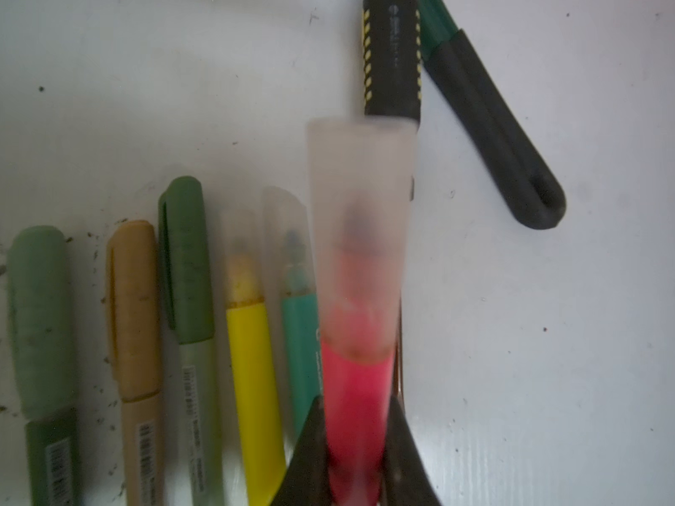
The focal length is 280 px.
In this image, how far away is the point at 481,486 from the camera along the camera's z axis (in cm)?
13.1

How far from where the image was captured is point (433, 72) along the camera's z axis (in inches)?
5.56

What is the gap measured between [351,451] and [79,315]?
108 mm

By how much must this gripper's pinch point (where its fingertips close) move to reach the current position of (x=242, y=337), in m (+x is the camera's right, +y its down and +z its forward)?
(-0.041, -0.022, 0.013)

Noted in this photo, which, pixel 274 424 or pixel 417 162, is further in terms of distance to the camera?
pixel 417 162

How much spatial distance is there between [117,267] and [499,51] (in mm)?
214

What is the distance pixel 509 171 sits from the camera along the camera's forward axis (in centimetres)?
13.7

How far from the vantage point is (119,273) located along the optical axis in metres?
0.104

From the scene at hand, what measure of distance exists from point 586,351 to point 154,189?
0.748 feet

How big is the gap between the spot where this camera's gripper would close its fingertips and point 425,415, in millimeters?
54

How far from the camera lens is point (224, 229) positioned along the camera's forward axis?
121mm

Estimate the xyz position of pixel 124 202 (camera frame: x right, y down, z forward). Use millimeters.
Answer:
(-83, -18, 116)

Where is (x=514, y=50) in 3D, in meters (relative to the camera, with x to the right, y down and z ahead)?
(0.105, -0.113, 0.161)

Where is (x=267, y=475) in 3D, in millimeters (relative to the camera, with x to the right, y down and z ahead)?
(-25, 76, 105)

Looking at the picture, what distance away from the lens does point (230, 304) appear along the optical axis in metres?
0.109

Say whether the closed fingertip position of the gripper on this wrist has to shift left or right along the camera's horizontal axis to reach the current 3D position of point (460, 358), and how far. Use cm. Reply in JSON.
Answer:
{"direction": "right", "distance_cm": 5.5}

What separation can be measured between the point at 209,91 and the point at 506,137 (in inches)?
5.53

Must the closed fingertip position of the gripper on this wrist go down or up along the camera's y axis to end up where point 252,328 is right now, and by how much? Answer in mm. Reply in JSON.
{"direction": "up", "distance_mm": 24}

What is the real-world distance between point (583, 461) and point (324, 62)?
0.770 ft

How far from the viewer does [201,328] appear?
0.107m

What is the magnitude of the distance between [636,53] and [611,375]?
0.203m

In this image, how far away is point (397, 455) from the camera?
0.063 meters

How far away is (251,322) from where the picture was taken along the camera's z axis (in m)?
0.109

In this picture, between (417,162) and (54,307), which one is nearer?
(54,307)
